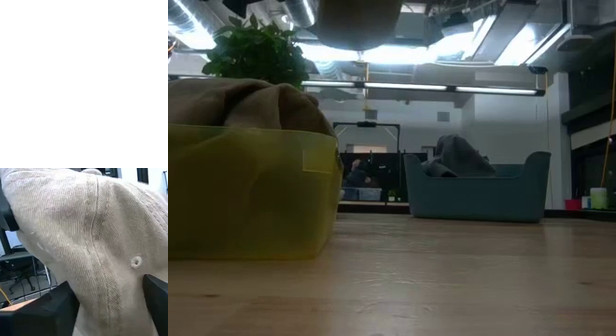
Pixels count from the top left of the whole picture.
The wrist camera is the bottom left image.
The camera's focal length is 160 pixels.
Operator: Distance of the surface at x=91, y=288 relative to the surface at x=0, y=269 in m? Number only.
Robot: 3.322
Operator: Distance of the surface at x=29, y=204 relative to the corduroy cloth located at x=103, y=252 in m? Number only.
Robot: 0.050
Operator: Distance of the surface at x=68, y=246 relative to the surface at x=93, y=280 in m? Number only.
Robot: 0.022
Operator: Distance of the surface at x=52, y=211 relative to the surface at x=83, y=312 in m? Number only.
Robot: 0.060
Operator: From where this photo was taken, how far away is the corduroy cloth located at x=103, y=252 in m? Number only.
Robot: 0.089
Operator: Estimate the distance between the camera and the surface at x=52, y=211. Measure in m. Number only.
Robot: 0.088
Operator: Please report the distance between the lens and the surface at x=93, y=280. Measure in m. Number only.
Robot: 0.081
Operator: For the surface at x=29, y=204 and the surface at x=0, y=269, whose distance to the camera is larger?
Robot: surface at x=0, y=269
